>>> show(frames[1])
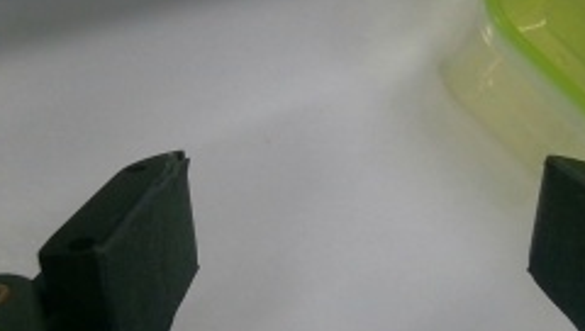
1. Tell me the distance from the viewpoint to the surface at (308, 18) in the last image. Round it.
22 cm
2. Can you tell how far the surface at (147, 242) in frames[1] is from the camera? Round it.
9 cm
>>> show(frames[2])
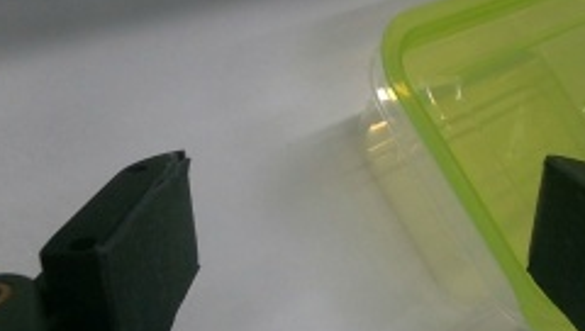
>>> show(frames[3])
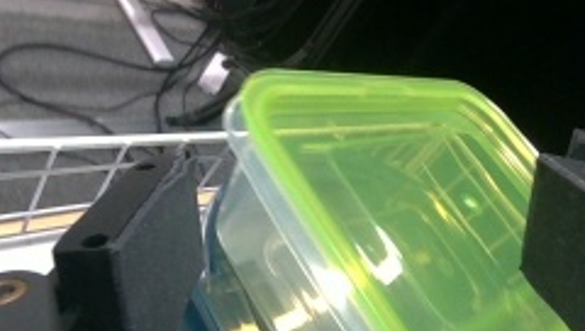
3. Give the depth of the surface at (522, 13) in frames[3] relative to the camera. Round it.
128 cm
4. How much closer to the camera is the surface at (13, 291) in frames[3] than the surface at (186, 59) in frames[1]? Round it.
12 cm
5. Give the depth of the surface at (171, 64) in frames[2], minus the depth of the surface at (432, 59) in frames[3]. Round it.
-125 cm
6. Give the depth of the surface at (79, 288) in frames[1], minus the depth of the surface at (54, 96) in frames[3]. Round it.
-143 cm
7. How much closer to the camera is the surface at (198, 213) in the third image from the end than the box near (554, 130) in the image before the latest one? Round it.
6 cm
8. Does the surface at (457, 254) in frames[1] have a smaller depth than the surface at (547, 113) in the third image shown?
yes
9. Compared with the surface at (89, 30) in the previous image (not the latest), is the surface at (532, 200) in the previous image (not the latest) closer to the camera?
no
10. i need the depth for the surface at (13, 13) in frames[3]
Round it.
163 cm
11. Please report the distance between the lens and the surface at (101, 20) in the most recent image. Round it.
183 cm
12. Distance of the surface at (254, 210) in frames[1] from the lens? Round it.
18 cm
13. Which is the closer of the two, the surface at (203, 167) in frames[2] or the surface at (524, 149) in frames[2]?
the surface at (203, 167) in frames[2]
